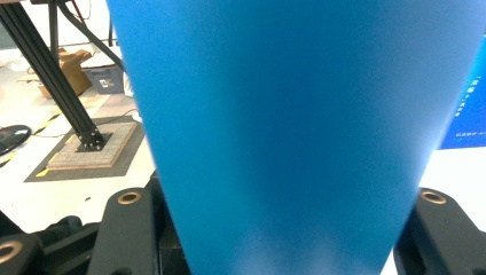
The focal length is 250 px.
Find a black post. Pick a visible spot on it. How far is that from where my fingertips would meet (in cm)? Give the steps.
Where the fingertips would meet: at (262, 151), depth ≈ 11.2 cm
Black post: at (51, 75), depth ≈ 121.0 cm
Forward = object depth - fingertip depth = 121.0 - 11.2 = 109.8 cm
Right of the fingertips ≈ -94.7 cm
Down from the fingertips ≈ -31.1 cm
Total distance = sqrt(forward^2 + right^2 + down^2) = sqrt(109.8^2 + (-94.7)^2 + (-31.1)^2) = 148.3 cm
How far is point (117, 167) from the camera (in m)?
1.379
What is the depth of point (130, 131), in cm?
164.2
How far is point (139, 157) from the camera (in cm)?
142.6
